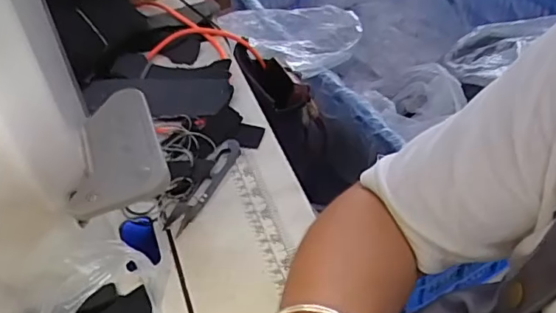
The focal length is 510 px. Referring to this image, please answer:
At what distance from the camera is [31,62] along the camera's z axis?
0.960 ft

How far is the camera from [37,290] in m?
0.387

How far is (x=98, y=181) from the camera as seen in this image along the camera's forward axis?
1.158 ft

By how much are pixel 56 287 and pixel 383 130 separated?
0.454 meters

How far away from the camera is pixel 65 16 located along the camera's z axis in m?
0.558

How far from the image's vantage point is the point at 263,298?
1.266 feet

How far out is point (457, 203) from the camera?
289mm

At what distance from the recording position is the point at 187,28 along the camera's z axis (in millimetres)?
594

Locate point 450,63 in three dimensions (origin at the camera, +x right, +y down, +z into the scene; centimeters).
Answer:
(26.5, -14.3, 78.9)

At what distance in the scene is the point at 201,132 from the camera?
48.8 cm

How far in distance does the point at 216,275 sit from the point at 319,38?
0.489 m

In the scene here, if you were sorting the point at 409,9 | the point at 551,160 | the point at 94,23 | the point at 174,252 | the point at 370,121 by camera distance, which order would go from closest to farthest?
the point at 551,160 → the point at 174,252 → the point at 94,23 → the point at 370,121 → the point at 409,9

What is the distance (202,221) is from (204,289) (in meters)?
0.060

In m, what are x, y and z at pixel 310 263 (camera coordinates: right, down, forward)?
(0.017, 0.058, 0.280)

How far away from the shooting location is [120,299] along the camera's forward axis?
1.274 feet

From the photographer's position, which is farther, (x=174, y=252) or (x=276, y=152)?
(x=276, y=152)

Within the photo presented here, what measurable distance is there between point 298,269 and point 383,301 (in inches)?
2.04

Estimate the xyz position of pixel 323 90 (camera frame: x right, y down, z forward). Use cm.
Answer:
(6.8, -9.9, 76.9)

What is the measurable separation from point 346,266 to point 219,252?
156mm

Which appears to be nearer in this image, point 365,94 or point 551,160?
point 551,160

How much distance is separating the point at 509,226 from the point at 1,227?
0.314 m

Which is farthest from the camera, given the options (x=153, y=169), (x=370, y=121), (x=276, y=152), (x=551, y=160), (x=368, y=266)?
(x=370, y=121)
